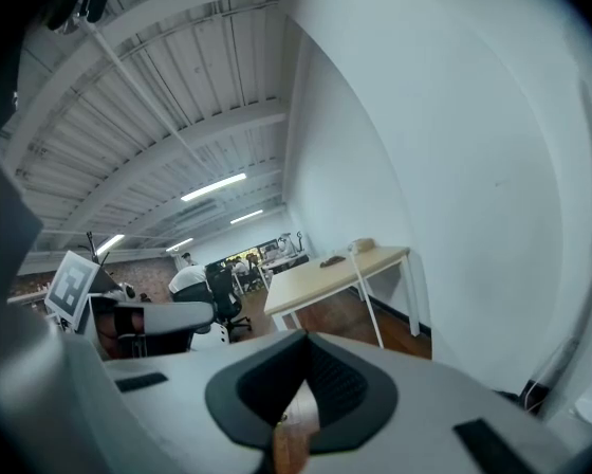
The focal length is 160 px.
depth to pixel (337, 239) = 223 cm
real distance pixel (255, 146) to pixel (307, 126) = 153 cm
pixel (267, 141) observed depth = 290 cm
greater camera distance (pixel (255, 146), pixel (309, 239)) = Pixel (309, 239)
pixel (187, 153) camera range = 196 cm
distant one of pixel (408, 157), pixel (307, 126) = Pixel (307, 126)
3D distance between pixel (408, 157) and pixel (187, 153) = 263 cm
